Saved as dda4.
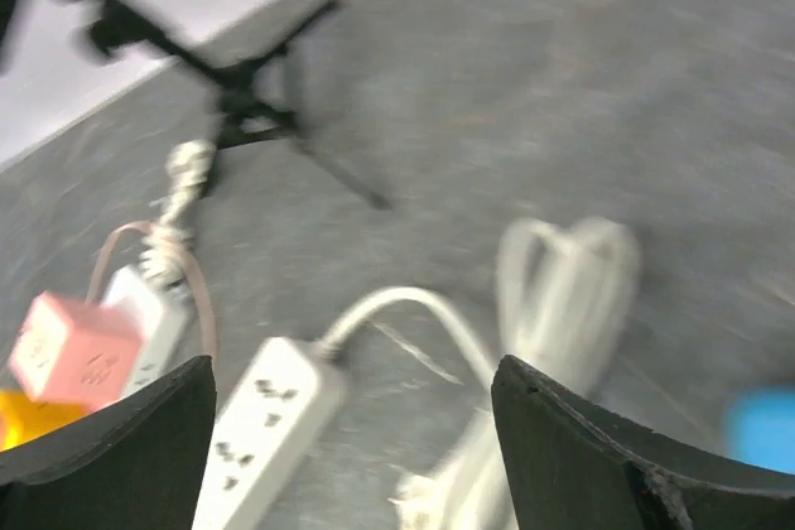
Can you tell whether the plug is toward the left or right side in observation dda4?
Left
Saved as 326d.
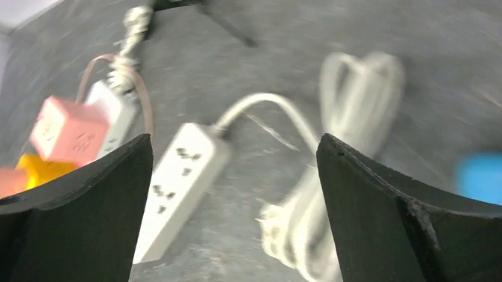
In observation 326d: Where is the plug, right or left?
Left
